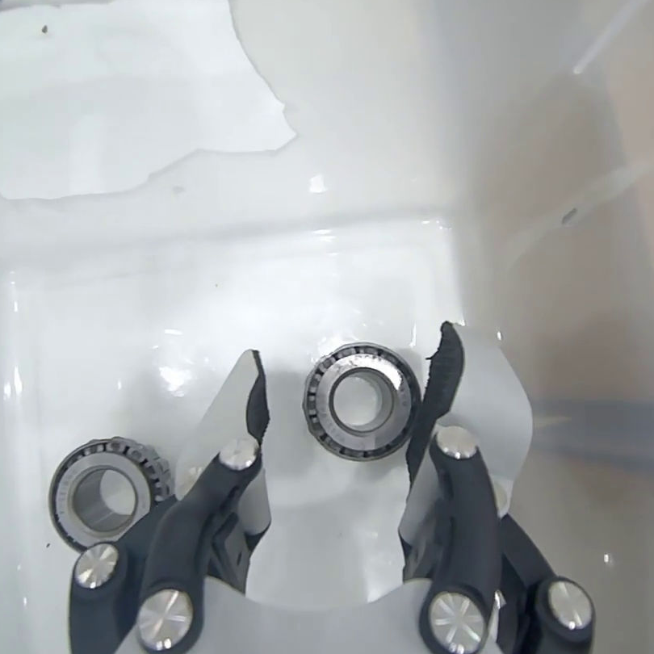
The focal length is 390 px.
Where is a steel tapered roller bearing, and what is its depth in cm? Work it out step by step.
Pixel: (362, 407)
Opposite edges: (344, 459), (375, 345)
Size in the image = sqrt((375 - 344)^2 + (459 - 345)^2) = 118 px
Physical size: about 3.8 cm
Depth = focal length * physical size / size in the image = 390 * 3.8 / 118 = 12.6 cm
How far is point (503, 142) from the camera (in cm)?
10.2
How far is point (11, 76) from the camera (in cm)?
6.6
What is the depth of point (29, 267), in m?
0.14
